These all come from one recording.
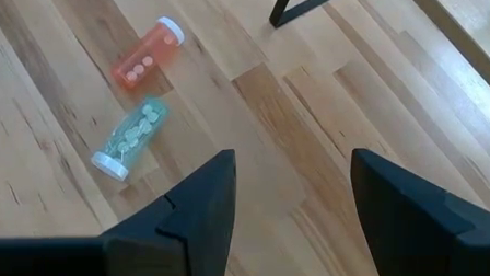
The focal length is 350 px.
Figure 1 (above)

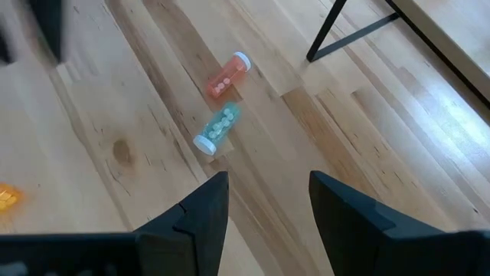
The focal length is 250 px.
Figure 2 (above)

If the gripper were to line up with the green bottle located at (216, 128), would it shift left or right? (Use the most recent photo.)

My answer: left.

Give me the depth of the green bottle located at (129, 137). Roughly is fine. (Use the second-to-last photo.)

259 mm.

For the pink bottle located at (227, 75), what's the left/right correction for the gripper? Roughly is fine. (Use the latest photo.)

Roughly 41 mm to the left for the pink bottle located at (227, 75).

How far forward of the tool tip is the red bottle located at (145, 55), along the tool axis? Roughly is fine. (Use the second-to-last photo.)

I'd say 198 mm.

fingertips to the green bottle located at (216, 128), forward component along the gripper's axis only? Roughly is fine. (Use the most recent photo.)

Something like 171 mm.

